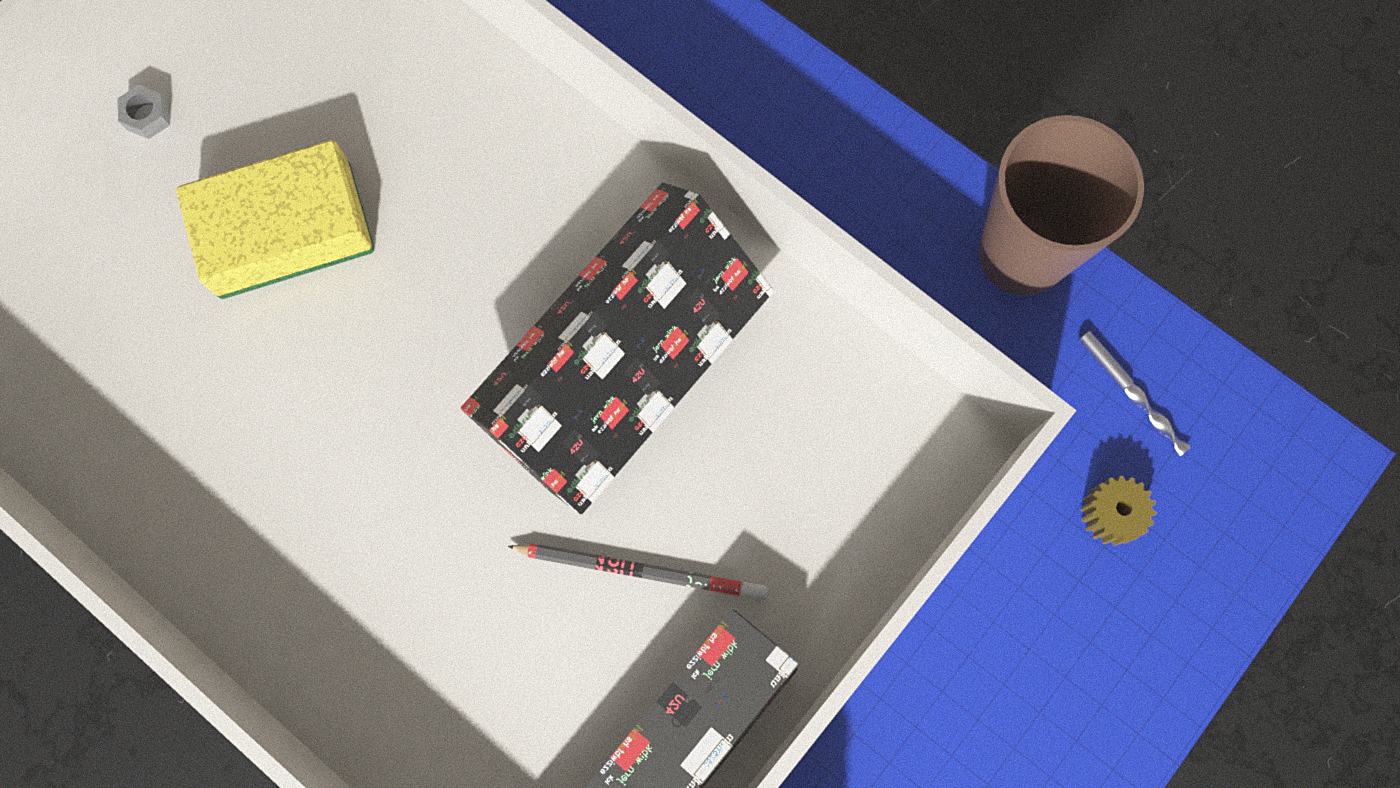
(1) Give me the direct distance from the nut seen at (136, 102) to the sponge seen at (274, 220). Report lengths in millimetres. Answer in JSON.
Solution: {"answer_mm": 132}
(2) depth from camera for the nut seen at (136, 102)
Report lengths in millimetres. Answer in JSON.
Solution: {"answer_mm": 818}
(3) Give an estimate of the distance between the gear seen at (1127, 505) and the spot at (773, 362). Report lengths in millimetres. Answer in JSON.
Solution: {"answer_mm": 212}
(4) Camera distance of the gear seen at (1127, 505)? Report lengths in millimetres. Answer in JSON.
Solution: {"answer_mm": 752}
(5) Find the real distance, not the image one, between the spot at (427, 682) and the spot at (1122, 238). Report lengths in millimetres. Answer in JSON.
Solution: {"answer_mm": 1257}
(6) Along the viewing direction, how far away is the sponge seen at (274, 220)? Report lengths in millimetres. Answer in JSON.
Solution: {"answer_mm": 772}
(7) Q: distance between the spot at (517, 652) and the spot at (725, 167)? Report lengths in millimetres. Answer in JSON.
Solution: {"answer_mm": 291}
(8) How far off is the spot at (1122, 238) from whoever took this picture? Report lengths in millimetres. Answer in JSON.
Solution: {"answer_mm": 1736}
